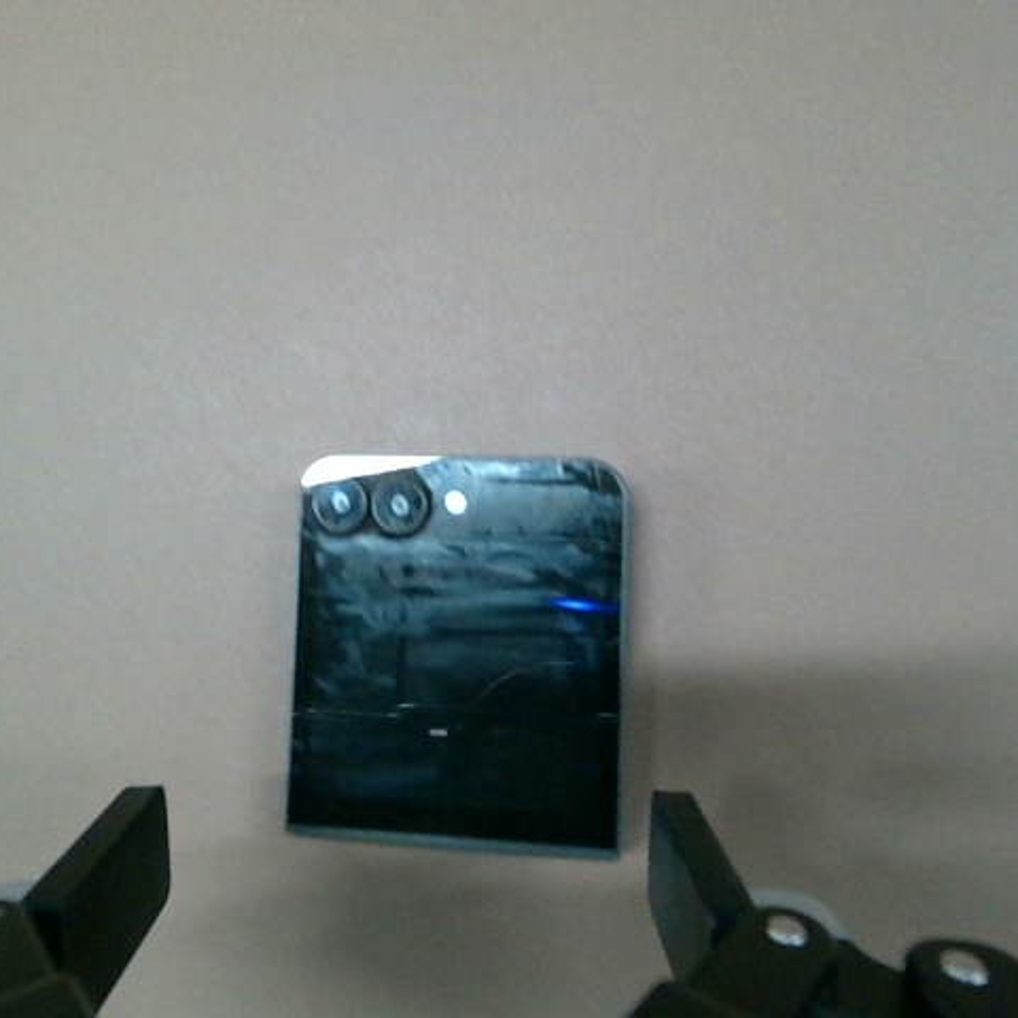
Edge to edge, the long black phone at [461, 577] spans 7 centimetres.
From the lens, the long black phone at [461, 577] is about 18 centimetres away.
